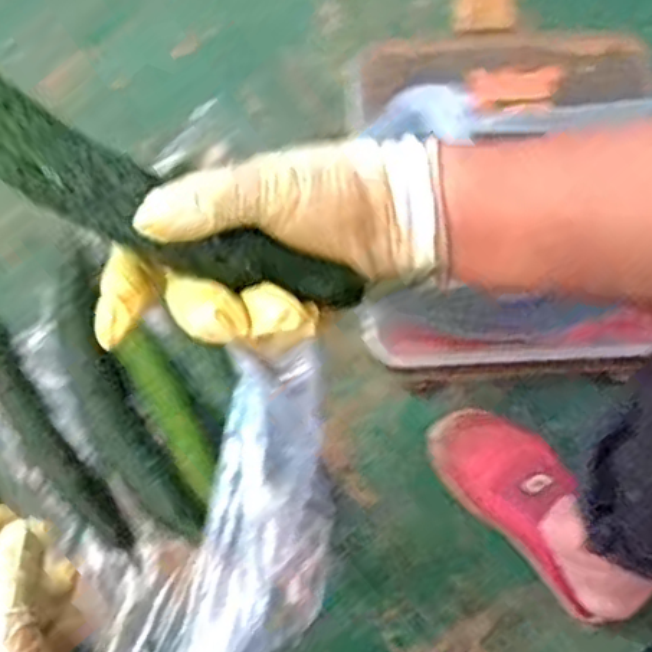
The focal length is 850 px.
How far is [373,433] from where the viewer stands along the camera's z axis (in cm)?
81.5

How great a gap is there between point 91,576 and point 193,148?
43.4 cm

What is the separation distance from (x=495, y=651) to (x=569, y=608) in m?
0.077

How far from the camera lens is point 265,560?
0.704 metres

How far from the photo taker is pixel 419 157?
1.188 ft

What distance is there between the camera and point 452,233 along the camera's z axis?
36.4cm

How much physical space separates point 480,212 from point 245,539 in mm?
444

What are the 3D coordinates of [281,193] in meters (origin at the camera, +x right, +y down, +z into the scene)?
(-0.018, -0.052, 0.341)

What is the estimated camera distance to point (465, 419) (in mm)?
794

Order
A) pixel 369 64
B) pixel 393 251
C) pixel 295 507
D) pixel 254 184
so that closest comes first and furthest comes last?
pixel 254 184, pixel 393 251, pixel 295 507, pixel 369 64

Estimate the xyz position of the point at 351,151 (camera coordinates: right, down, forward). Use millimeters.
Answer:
(11, -72, 363)

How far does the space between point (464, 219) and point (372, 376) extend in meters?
0.472

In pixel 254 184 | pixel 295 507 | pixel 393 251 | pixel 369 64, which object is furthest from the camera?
pixel 369 64

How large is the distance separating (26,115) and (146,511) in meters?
0.509

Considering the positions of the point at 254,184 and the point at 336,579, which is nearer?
the point at 254,184

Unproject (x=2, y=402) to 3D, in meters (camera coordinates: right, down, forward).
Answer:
(-0.308, 0.073, 0.810)

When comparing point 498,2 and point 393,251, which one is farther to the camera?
point 498,2

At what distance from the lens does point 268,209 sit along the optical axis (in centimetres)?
34.1

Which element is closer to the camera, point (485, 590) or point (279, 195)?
point (279, 195)

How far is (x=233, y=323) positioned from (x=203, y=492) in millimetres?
450

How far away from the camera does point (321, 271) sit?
0.361 m

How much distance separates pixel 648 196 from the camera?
32.4cm

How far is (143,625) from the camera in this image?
2.484 ft
